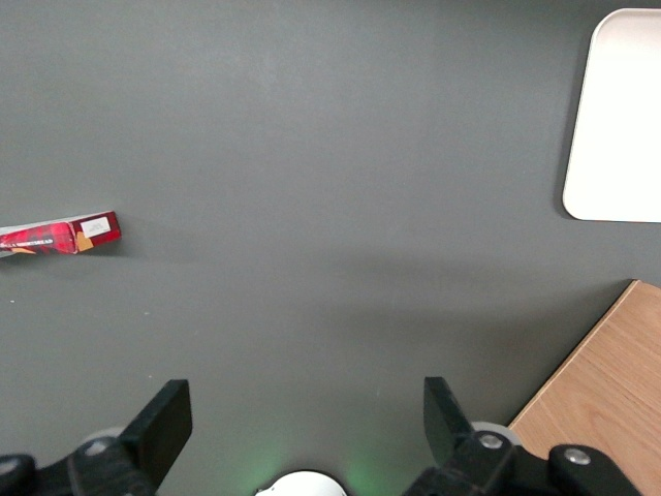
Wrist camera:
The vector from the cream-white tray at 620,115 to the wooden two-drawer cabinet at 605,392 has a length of 37 cm.
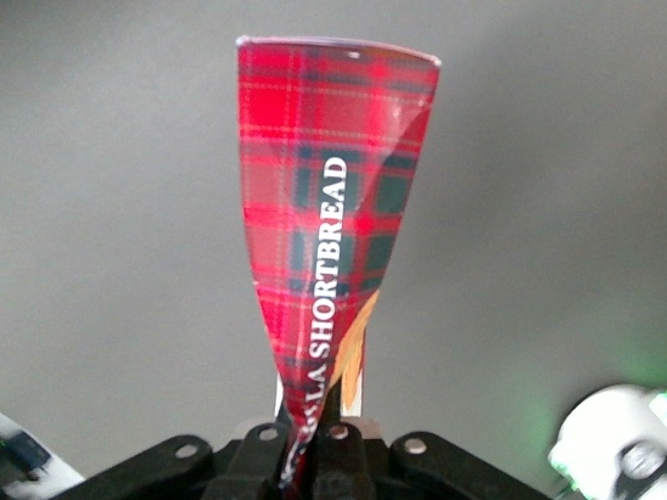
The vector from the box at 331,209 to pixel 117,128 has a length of 49 cm.
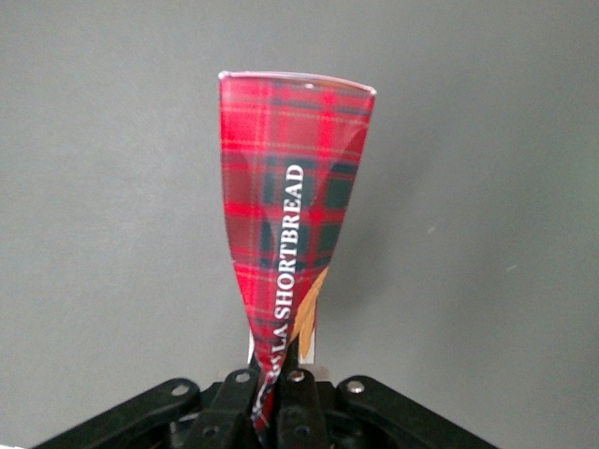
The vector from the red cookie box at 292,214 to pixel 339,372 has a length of 36 cm.
